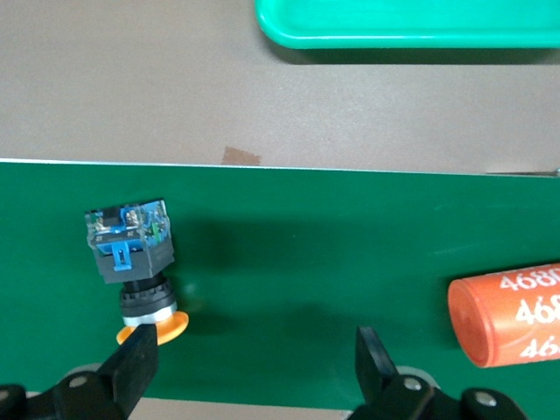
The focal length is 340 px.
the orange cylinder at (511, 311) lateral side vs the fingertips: right
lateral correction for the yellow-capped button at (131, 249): left
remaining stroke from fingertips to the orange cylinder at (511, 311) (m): 0.006
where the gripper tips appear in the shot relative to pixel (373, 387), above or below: above
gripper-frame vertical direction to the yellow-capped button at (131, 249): up
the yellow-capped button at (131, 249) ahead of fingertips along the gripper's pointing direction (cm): 1.8
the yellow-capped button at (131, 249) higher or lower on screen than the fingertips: higher
